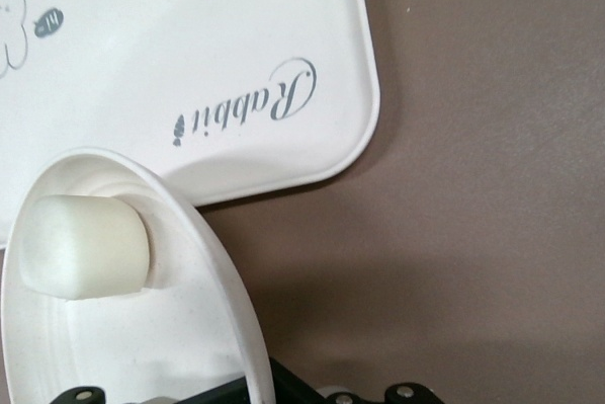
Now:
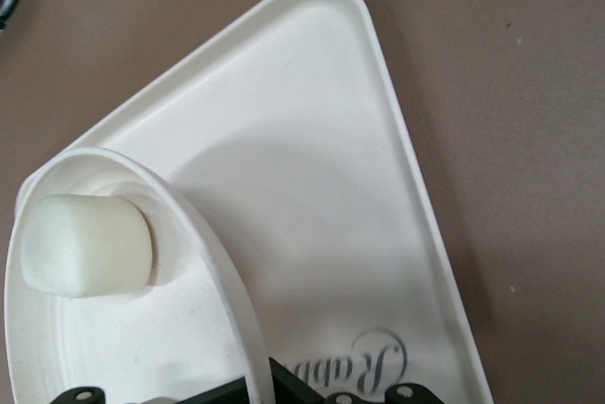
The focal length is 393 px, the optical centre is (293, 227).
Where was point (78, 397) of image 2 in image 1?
on the gripper
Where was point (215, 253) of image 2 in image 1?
moved
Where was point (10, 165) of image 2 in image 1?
out of view
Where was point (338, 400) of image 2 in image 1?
on the gripper
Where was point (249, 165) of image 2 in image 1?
out of view
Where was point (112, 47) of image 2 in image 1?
out of view
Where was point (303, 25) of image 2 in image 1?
out of view
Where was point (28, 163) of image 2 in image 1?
out of view
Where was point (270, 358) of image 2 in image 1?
on the gripper
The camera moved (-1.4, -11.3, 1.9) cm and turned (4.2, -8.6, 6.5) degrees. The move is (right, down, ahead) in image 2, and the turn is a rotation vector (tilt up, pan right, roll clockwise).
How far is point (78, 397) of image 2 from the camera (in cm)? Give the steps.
Match in image 1: it moves with the camera, so can't triangulate
Depth by eye: about 10.6 cm
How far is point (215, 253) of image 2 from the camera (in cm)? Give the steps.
Match in image 1: it moved, so can't triangulate
Depth by eye: about 13.0 cm
